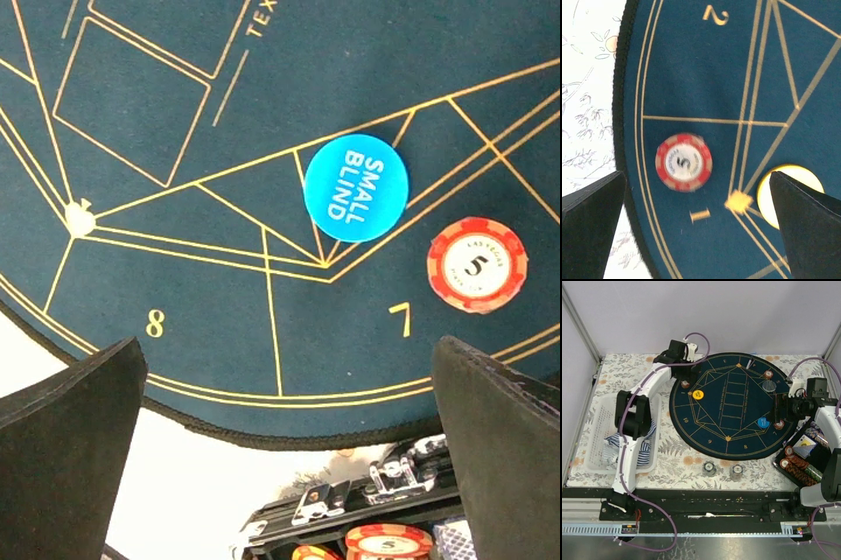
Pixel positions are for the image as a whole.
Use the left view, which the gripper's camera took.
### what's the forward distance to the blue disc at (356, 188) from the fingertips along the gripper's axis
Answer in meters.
0.106 m

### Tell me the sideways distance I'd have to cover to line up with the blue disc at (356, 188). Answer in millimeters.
right by 32 mm

